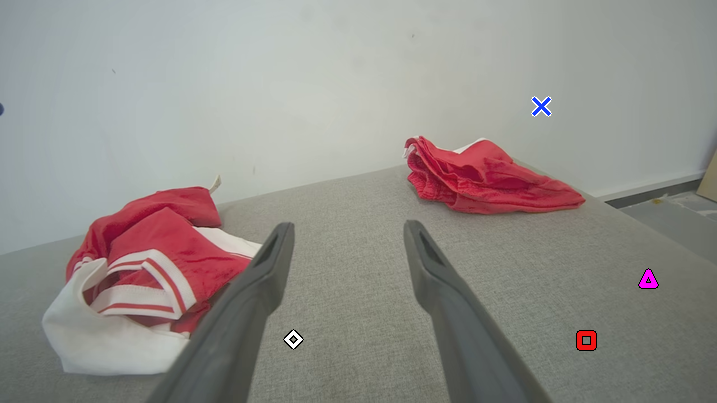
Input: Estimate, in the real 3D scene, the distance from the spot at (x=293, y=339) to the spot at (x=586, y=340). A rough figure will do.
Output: Around 21 centimetres
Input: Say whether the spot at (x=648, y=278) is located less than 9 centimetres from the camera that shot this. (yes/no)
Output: No
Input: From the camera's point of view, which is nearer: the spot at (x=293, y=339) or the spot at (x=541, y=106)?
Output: The spot at (x=293, y=339)
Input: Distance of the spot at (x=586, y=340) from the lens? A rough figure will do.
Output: Around 18 centimetres
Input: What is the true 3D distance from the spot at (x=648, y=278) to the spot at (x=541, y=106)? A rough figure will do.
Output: Around 55 centimetres
